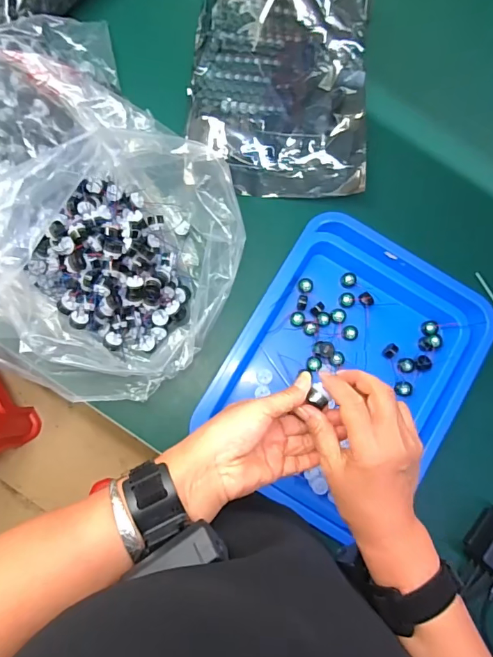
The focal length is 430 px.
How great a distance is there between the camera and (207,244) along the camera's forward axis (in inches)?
23.20

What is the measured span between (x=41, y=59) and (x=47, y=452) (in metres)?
1.103

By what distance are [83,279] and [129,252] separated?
0.218 feet

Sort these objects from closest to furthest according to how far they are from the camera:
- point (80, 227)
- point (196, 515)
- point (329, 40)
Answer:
point (196, 515), point (80, 227), point (329, 40)

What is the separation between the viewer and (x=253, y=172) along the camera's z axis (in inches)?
25.66

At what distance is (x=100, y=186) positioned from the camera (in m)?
0.552

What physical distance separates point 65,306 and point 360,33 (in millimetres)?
585

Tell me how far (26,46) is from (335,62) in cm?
41.8

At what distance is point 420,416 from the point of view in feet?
1.972

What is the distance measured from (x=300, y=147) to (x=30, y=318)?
440 mm

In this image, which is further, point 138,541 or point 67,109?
point 67,109

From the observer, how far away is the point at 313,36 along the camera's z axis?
2.106 ft

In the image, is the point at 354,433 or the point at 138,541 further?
the point at 354,433

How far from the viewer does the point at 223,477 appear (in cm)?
33.1

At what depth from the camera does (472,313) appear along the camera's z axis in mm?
622

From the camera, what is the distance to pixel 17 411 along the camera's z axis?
4.085 ft

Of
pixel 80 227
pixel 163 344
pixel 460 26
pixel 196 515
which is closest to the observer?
pixel 196 515

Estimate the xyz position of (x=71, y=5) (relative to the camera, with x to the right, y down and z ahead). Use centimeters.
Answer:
(-26.0, -47.8, 64.3)

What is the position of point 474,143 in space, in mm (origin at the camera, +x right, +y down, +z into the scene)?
(378, -308, 753)

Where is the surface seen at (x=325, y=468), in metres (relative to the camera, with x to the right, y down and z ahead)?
(0.066, 0.119, 0.366)

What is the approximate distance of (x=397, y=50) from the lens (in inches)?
30.01

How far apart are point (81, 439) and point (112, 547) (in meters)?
1.119

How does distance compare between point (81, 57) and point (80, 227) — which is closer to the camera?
point (80, 227)
